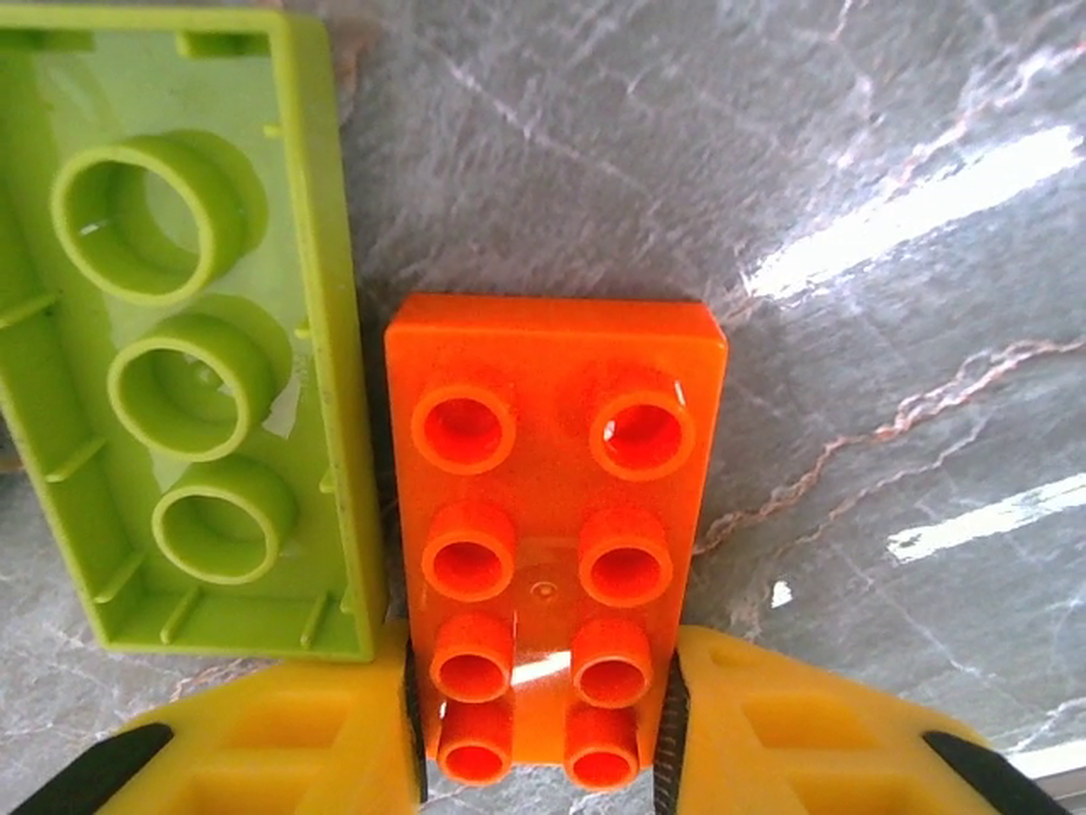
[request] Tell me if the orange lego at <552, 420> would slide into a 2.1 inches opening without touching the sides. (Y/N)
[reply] Y.
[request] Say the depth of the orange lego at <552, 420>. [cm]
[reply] 6 centimetres.
